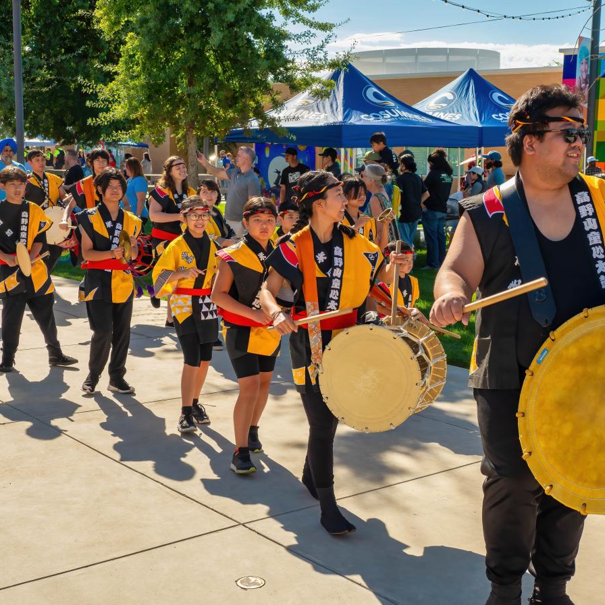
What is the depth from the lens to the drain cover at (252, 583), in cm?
390.6
